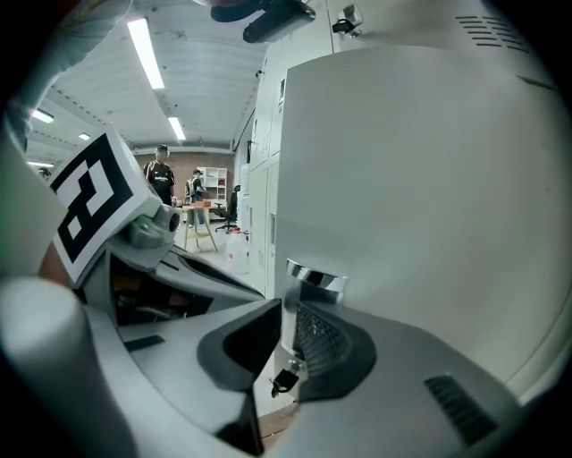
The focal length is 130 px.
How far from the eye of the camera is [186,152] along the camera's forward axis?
354.3 cm

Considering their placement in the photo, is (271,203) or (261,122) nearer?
(271,203)

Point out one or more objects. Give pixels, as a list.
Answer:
- door handle [307, 277]
- locker door [430, 178]

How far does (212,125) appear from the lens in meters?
2.671

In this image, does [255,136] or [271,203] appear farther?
[255,136]

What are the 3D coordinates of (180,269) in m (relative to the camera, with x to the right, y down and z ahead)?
(-0.083, 0.030, 0.087)

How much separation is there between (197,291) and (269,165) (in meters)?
0.435

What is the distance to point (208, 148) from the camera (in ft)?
12.217

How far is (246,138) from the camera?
306.7cm

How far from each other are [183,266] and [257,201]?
0.482 meters

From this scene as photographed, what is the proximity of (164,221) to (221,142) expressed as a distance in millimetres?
5062

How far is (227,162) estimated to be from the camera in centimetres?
404.7

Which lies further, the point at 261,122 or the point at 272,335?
the point at 261,122

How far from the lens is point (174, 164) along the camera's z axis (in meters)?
3.522

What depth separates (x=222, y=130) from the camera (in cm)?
296.3

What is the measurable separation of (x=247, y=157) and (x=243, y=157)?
3.98 inches

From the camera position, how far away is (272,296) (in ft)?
1.520

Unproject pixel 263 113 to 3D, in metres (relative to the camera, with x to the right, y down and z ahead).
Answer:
(-0.109, -0.534, 0.489)
